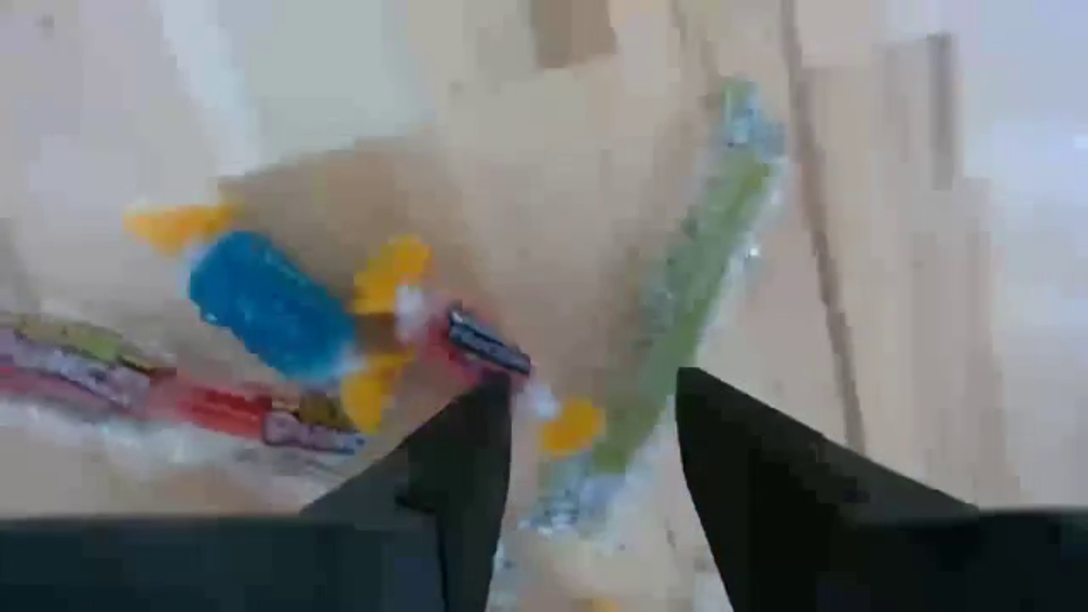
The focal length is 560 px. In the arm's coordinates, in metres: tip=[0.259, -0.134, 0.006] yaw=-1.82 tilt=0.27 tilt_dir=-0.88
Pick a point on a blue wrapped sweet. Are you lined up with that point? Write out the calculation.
Blue wrapped sweet: pixel (279, 318)
Going straight down, the gripper lands at: (600, 402)
Error right in the picture ≈ -0.054 m
Error up in the picture ≈ 0.019 m
Picture right, in the arm's axes = (cos(yaw), sin(yaw)) = (cos(-1.82), sin(-1.82)) = (-0.247, -0.969)
Picture up, in the arm's axes = (-sin(yaw), cos(yaw)) = (0.969, -0.247)
Move = error right × picture right + error up × picture up = -0.054 × (-0.247, -0.969) + 0.019 × (0.969, -0.247) = (0.032, 0.048) m
Goal = tip + move = (0.259, -0.134) + (0.032, 0.048) = (0.291, -0.086) m
Distance to move = √(0.032² + 0.048²) = 0.058 m
Lined up (within 0.02 m)? 0.058 ≥ 0.02, so no
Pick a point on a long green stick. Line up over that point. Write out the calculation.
Long green stick: pixel (682, 291)
Going straight down, the gripper lands at: (600, 402)
Error right in the picture ≈ 0.013 m
Error up in the picture ≈ 0.023 m
Picture right, in the arm's axes = (cos(yaw), sin(yaw)) = (cos(-1.82), sin(-1.82)) = (-0.247, -0.969)
Picture up, in the arm's axes = (-sin(yaw), cos(yaw)) = (0.969, -0.247)
Move = error right × picture right + error up × picture up = 0.013 × (-0.247, -0.969) + 0.023 × (0.969, -0.247) = (0.019, -0.018) m
Goal = tip + move = (0.259, -0.134) + (0.019, -0.018) = (0.278, -0.152) m
Distance to move = √(0.019² + (-0.018)²) = 0.026 m
Lined up before the move (within 0.02 m)? 0.026 ≥ 0.02, so no
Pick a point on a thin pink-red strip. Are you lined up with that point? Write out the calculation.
Thin pink-red strip: pixel (153, 395)
Going straight down, the gripper lands at: (600, 402)
Error right in the picture ≈ -0.073 m
Error up in the picture ≈ 0.008 m
Picture right, in the arm's axes = (cos(yaw), sin(yaw)) = (cos(-1.82), sin(-1.82)) = (-0.247, -0.969)
Picture up, in the arm's axes = (-sin(yaw), cos(yaw)) = (0.969, -0.247)
Move = error right × picture right + error up × picture up = -0.073 × (-0.247, -0.969) + 0.008 × (0.969, -0.247) = (0.026, 0.069) m
Goal = tip + move = (0.259, -0.134) + (0.026, 0.069) = (0.285, -0.065) m
Distance to move = √(0.026² + 0.069²) = 0.074 m
Lined up (within 0.02 m)? 0.074 ≥ 0.02, so no
